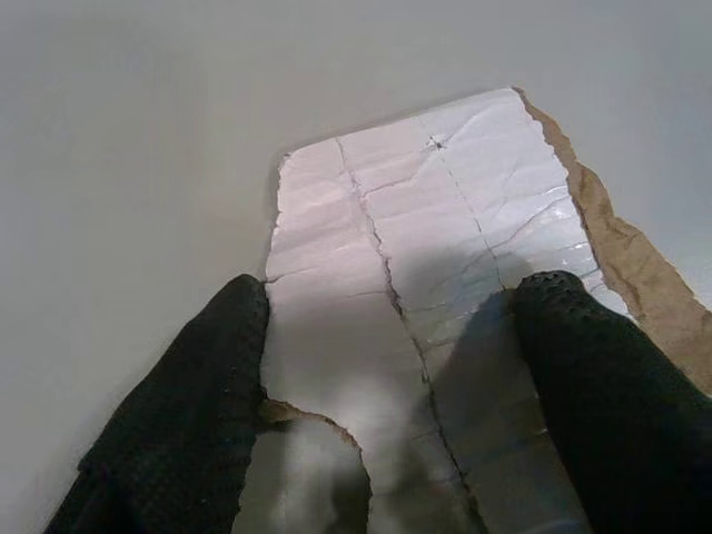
the depth at the spot at pixel column 581, row 408? (Unit: centimetres) Format: JSON Answer: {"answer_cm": 7.0}
Tell me the distance between the camera and the spot at pixel column 672, row 313. (Unit: centimetres) Format: JSON Answer: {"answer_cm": 9.7}
Which lies at a shorter distance from the camera: the spot at pixel column 574, row 364 or the spot at pixel column 689, row 283? Format: JSON Answer: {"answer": "spot at pixel column 574, row 364"}
depth of the spot at pixel column 482, row 484
(Unit: centimetres) Format: JSON Answer: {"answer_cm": 8.1}
